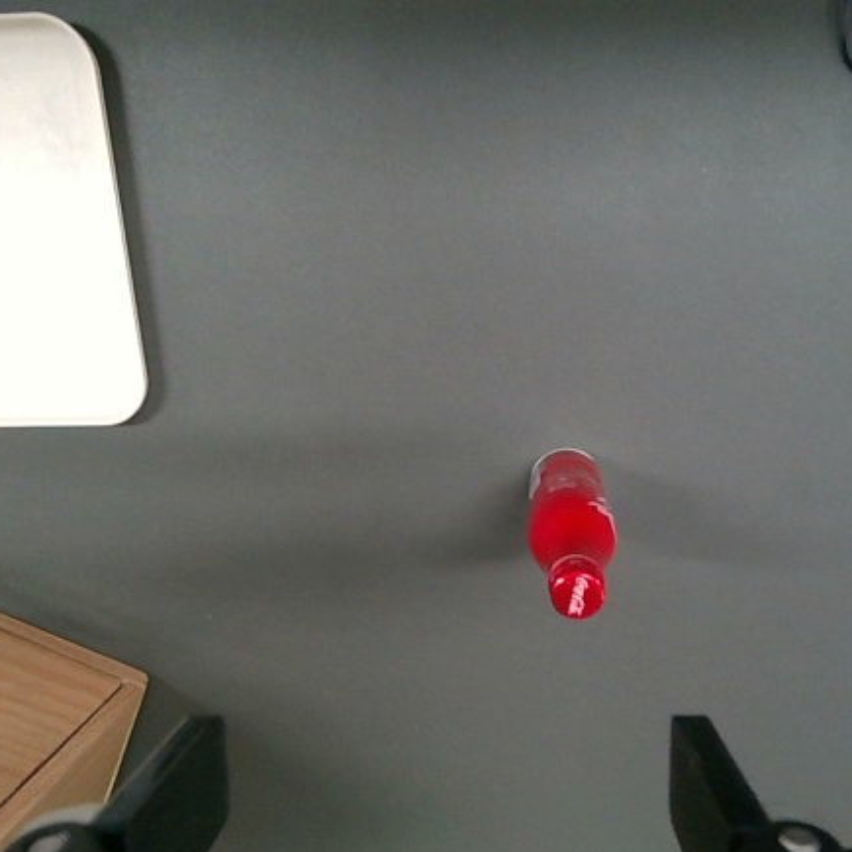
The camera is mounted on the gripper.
the bottle sideways distance from gripper	54 millimetres to the right
depth at the bottle	416 millimetres
